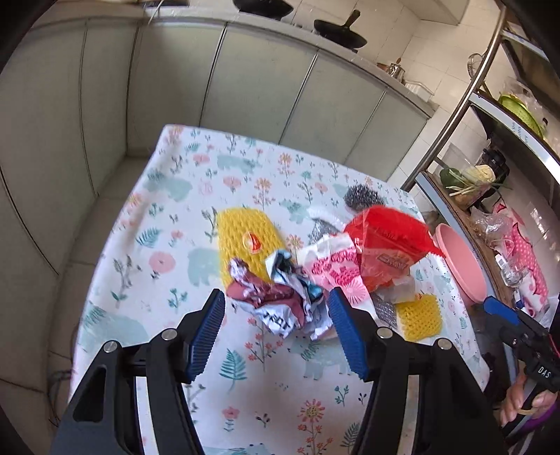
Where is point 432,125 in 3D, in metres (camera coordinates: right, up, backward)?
(0.894, 0.652, -0.887)

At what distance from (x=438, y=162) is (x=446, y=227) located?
0.316 m

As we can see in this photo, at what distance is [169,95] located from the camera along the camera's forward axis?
0.684 meters

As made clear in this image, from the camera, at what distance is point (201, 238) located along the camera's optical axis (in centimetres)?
19.3

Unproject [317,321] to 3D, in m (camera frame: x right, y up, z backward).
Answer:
(0.028, -0.059, -0.145)

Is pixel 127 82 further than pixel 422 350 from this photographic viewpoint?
Yes

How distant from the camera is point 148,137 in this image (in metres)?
0.811

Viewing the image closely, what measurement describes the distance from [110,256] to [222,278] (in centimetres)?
9.9

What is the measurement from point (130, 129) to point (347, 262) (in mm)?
1086

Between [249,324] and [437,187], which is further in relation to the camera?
[437,187]

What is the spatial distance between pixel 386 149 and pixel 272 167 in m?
1.079

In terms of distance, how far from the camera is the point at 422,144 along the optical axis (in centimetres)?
97.4

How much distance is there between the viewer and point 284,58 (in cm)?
65.4

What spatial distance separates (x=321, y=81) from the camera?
2.469ft

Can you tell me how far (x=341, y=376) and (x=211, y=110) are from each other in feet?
3.271

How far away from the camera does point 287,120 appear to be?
896mm

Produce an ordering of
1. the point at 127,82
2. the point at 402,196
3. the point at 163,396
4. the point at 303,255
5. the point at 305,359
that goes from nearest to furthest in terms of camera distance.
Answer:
the point at 163,396
the point at 305,359
the point at 303,255
the point at 402,196
the point at 127,82

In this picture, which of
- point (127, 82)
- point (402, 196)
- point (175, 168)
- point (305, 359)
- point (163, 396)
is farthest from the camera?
point (127, 82)

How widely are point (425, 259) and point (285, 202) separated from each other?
0.266m

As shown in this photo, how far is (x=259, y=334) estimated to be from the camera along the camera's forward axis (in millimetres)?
154

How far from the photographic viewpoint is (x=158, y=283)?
0.149m

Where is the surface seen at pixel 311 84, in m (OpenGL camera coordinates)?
(0.144, 0.670, -0.761)

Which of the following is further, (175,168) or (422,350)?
(175,168)
